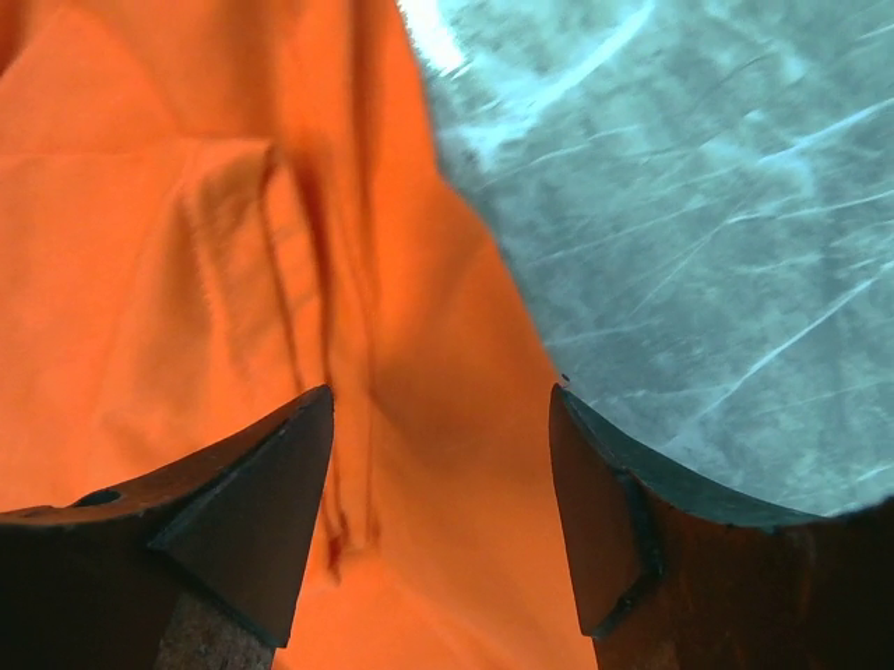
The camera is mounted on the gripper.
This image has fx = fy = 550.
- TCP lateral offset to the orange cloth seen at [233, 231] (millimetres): left 57
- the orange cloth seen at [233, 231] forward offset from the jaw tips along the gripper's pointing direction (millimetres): 38
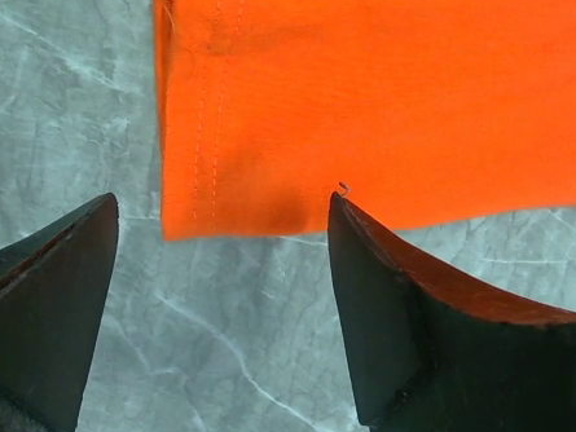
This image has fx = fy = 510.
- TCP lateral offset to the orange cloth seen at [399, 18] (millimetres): right 59
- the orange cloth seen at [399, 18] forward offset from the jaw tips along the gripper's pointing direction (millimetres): 60
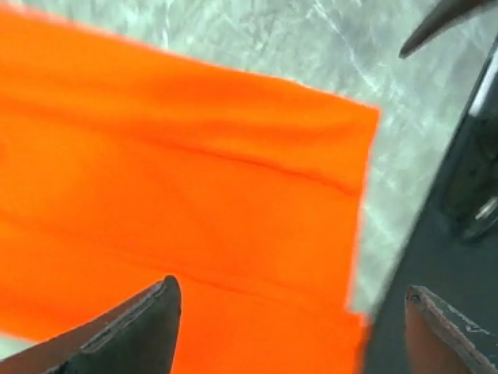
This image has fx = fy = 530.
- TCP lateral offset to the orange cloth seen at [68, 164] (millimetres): left 173
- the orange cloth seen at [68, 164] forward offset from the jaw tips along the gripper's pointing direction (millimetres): 197
